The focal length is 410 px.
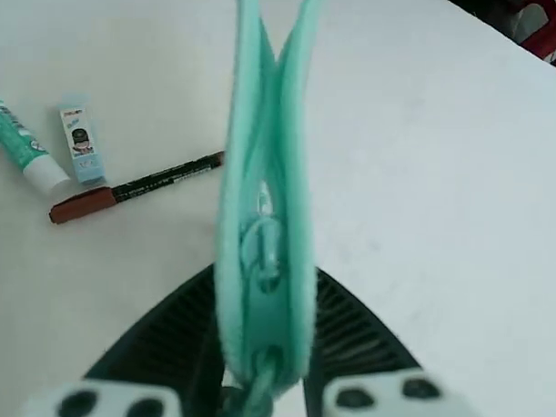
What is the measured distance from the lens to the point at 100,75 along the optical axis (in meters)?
0.302

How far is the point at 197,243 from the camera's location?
0.289 meters

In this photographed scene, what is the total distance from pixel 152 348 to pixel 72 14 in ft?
1.003

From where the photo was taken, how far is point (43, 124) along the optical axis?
0.944 feet

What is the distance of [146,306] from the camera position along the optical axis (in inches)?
10.80

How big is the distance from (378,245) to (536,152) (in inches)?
6.99

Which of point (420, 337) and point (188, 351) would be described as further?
point (420, 337)

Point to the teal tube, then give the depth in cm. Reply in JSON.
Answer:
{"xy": [21, 143], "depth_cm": 26.5}

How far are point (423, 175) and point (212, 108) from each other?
0.177 meters

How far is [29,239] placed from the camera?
0.888 feet

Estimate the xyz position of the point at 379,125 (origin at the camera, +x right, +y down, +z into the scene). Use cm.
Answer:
(8.3, -6.8, 33.6)

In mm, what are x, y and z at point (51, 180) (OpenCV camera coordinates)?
(-143, -18, 264)

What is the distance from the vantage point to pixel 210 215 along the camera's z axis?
0.295m

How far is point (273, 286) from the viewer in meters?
0.098

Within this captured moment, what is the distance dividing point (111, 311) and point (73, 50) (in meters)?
0.189

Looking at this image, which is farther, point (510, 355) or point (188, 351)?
point (510, 355)

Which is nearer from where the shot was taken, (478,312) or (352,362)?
(352,362)

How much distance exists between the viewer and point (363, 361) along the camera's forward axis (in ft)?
0.287
